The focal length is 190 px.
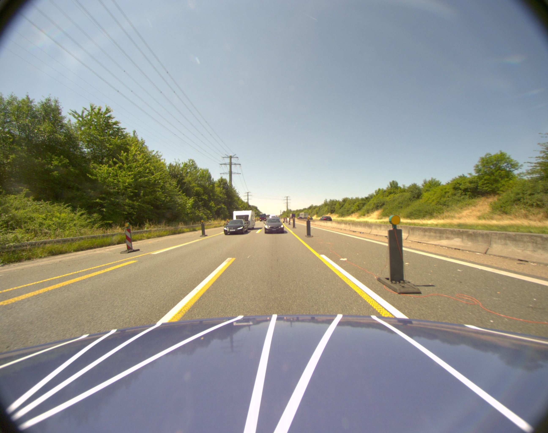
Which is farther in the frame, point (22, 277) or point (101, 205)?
point (101, 205)

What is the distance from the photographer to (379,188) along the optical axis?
248ft

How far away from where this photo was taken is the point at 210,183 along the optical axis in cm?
5169

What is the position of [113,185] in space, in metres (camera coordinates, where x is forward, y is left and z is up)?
(19.87, 16.69, 3.39)

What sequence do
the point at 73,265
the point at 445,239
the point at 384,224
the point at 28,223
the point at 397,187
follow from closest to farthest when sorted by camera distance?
the point at 73,265 < the point at 445,239 < the point at 28,223 < the point at 384,224 < the point at 397,187

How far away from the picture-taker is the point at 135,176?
20.1 m

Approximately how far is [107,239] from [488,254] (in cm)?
1948

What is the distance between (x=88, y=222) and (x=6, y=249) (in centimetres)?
769

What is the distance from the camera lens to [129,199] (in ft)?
70.5

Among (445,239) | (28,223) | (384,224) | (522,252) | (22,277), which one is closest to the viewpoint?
(522,252)

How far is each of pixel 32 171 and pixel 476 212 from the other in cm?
5040

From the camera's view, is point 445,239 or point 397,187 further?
point 397,187

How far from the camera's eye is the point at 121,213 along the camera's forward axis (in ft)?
64.2

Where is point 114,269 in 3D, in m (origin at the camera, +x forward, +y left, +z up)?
(6.78, 5.66, -1.80)

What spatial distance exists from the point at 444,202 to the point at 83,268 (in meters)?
45.8

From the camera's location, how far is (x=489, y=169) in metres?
29.2

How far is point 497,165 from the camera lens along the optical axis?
2910 cm

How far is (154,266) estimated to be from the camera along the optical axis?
710cm

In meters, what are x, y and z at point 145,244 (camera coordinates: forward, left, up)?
(13.71, 9.21, -1.85)

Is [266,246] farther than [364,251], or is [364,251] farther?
[266,246]

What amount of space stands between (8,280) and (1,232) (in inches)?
277

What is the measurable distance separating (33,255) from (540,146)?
4585 cm

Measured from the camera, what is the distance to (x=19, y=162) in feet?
46.5
